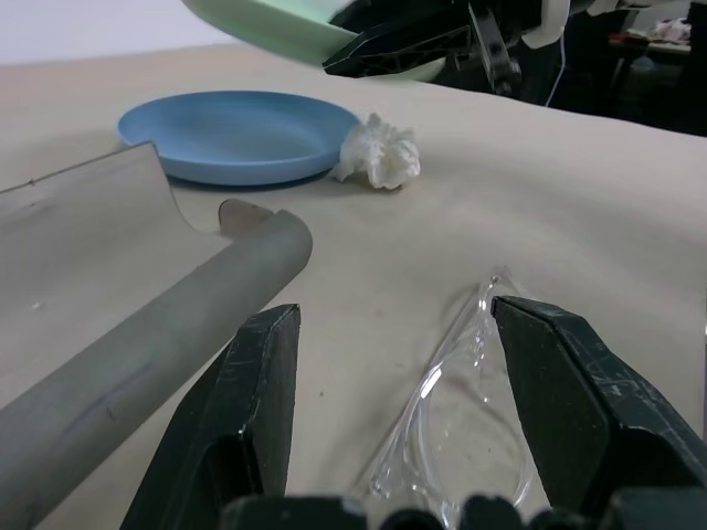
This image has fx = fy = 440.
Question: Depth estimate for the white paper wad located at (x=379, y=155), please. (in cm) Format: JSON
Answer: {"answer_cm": 29.9}

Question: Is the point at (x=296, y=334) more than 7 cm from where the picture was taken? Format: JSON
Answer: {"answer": true}

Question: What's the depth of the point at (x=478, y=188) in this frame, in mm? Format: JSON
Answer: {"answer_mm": 327}

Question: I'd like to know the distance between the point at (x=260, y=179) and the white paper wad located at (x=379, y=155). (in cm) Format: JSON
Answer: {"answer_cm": 8.3}

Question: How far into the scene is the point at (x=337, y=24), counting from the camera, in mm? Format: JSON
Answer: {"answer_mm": 225}

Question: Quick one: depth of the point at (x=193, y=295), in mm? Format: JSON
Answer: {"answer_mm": 160}

